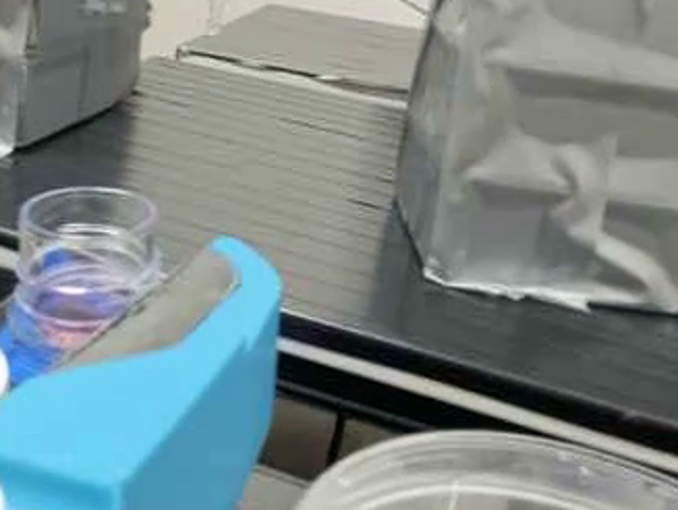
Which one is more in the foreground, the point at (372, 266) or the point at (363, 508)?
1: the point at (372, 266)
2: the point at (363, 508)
2
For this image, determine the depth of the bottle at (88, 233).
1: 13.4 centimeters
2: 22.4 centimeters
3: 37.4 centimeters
2
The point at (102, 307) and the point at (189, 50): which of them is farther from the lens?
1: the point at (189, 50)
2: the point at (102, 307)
1
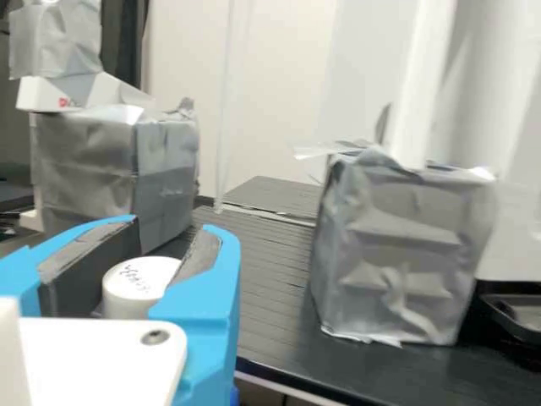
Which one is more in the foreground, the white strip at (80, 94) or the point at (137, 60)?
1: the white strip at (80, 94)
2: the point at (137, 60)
1
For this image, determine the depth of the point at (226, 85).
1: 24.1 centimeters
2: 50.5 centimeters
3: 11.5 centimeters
1
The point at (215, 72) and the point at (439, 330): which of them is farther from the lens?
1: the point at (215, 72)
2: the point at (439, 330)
1
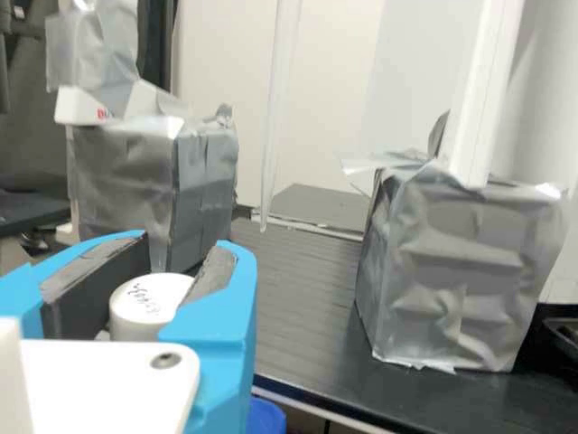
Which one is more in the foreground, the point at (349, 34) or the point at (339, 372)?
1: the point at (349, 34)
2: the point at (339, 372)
2
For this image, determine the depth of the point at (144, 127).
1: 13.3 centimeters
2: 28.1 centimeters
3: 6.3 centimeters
2
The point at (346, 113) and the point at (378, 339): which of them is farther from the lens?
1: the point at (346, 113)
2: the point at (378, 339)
1
